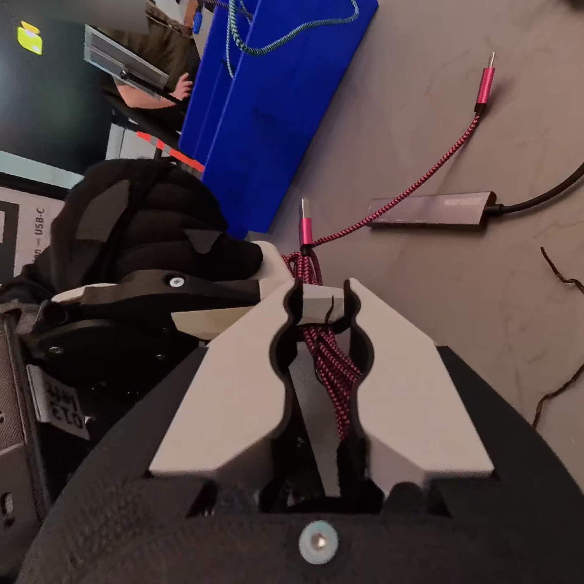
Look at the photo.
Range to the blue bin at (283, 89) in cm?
about 34.3 cm
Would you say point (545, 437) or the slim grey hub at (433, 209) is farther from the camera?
the slim grey hub at (433, 209)
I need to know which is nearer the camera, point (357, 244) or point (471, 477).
point (471, 477)
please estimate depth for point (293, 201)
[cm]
about 40.6 cm
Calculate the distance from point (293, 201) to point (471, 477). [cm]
about 37.8 cm
